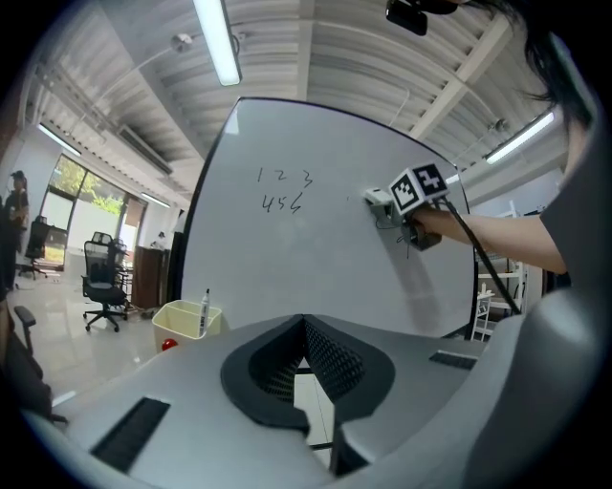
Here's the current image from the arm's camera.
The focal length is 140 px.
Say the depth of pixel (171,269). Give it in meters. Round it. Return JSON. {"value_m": 0.28}
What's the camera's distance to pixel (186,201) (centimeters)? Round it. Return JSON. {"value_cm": 323}
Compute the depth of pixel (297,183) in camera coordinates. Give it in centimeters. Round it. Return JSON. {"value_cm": 37}
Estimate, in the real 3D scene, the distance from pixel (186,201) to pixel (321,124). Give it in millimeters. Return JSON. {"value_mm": 4377}
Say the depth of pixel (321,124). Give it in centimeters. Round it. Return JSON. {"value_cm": 43}
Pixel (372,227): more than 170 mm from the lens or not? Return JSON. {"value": true}
